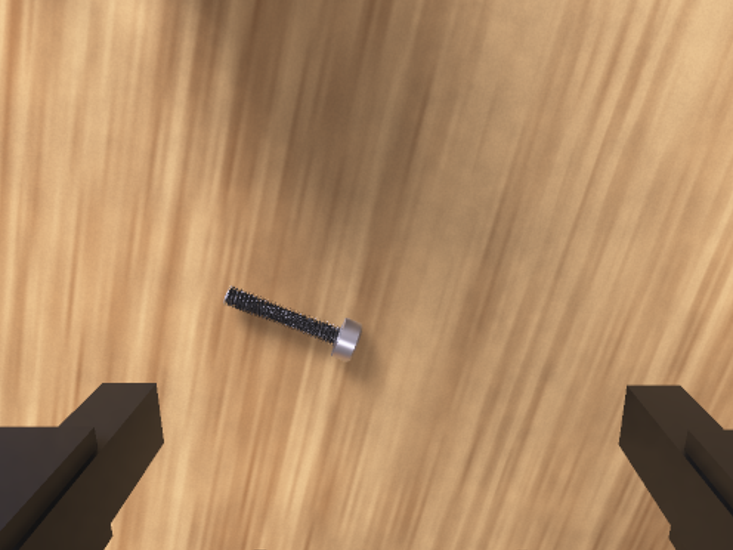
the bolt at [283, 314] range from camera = 21.2 cm
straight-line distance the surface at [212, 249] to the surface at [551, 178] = 12.4 cm
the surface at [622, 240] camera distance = 21.1 cm
